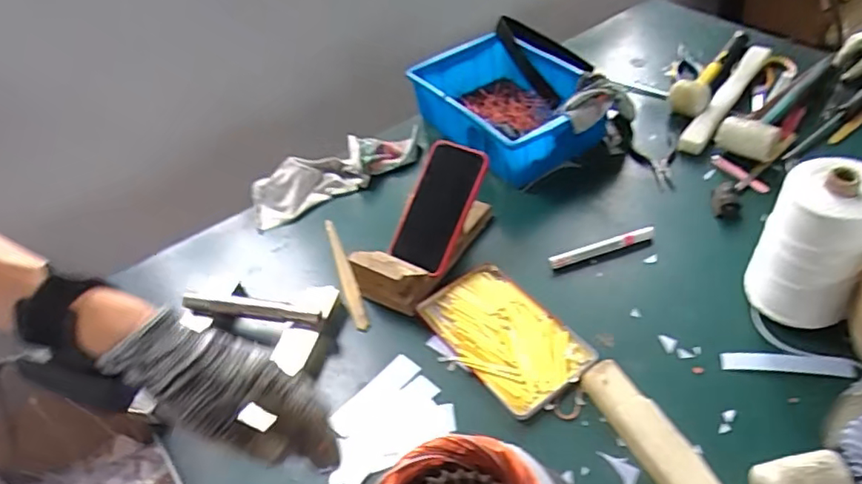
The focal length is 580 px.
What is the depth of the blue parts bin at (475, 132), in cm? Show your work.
Opposite edges: (435, 133), (583, 69)
Physical size ≈ 25.9 cm
Size in pixels = sqrt((583 - 435)^2 + (133 - 69)^2) = 161 px
Distance = focal length * physical size / size in pixels = 580 * 25.9 / 161 = 93.3 cm
